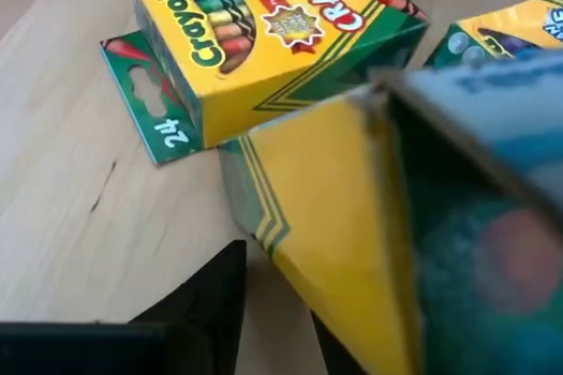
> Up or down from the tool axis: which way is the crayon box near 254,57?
up
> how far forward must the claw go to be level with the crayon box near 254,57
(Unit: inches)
1.1 inches
